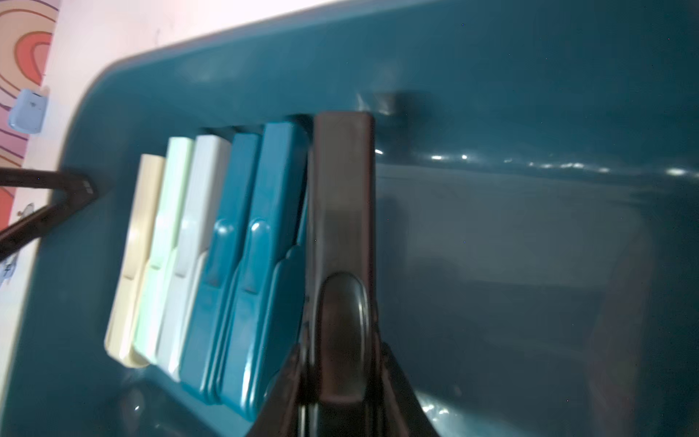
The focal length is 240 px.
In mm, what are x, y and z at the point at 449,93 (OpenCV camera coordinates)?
(40, -42, 89)

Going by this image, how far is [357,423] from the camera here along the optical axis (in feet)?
0.23

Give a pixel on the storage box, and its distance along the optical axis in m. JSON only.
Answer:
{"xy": [492, 75], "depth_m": 0.078}

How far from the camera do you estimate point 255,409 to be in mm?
114

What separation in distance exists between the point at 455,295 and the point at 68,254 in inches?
9.50

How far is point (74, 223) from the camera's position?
0.16 m

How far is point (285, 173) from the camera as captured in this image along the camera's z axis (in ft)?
0.41

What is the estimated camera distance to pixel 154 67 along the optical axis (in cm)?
12.1

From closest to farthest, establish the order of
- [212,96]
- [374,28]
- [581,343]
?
1. [374,28]
2. [581,343]
3. [212,96]

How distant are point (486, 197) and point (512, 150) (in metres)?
0.02

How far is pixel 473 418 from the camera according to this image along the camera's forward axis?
0.364 feet

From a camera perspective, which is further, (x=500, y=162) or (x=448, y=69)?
(x=500, y=162)

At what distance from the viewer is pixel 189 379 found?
12.8 cm

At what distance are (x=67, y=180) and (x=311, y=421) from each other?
0.650ft

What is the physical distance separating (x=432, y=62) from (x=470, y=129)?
0.04 metres

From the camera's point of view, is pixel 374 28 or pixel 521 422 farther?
pixel 521 422

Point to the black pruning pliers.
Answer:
(343, 190)

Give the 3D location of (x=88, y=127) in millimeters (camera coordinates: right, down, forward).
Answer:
(-161, -55, 157)

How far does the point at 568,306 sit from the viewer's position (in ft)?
0.33
